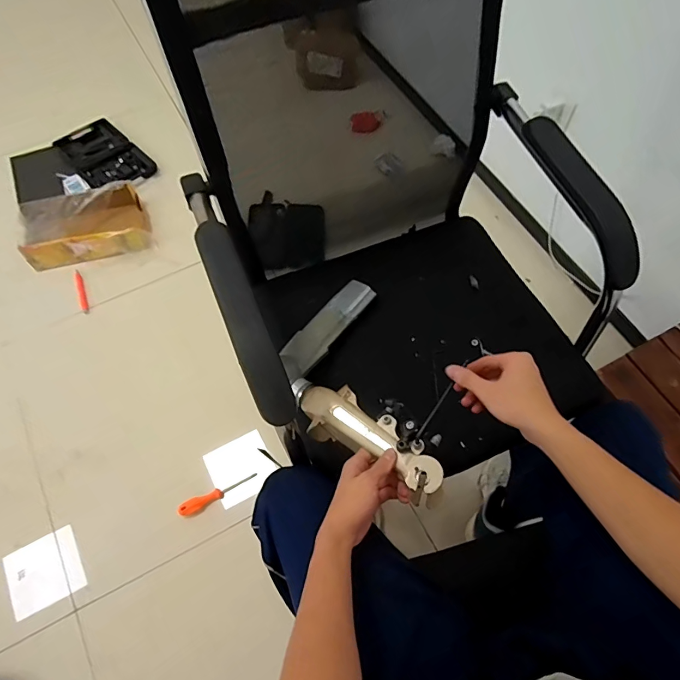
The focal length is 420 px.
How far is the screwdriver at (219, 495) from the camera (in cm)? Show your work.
Edges: (177, 510), (256, 475)
Actual size parallel to the image plane ≈ 21.8 cm
Size in pixels = √((256 − 177)² + (510 − 475)²) = 86 px
Distance = focal length × actual size / size in pixels = 420 × 21.8 / 86 = 106.5 cm
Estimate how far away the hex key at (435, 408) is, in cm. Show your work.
Edges: (452, 381), (414, 444)
Actual size parallel to the image plane ≈ 9.2 cm
Size in pixels = √((452 − 414)² + (444 − 381)²) = 74 px
Distance = focal length × actual size / size in pixels = 420 × 9.2 / 74 = 52.2 cm
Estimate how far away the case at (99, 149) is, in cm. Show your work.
Edges: (53, 142), (157, 171)
Actual size parallel to the image plane ≈ 38.9 cm
Size in pixels = √((157 − 53)² + (171 − 142)²) = 108 px
Distance = focal length × actual size / size in pixels = 420 × 38.9 / 108 = 151.3 cm
